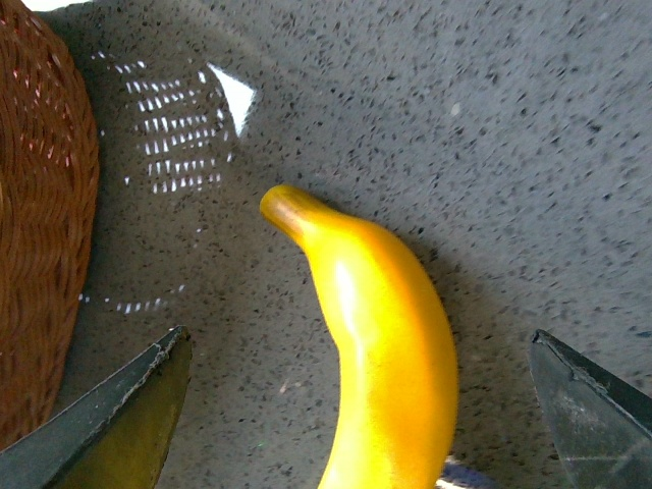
Checking alignment with the wicker basket at (48, 138): does the arm go left or right?
left

In gripper-forward terms, how far away is the wicker basket at (48, 138) from the tips? No need to be exact.
3 inches

What's the end-effector-frame vertical offset between the gripper's line and the wicker basket at (48, 138)? No need to be exact.
up: 1 inch

Tell me the along-axis distance from the gripper's tips to the banana at (379, 300). No need to be exact.
1 inch

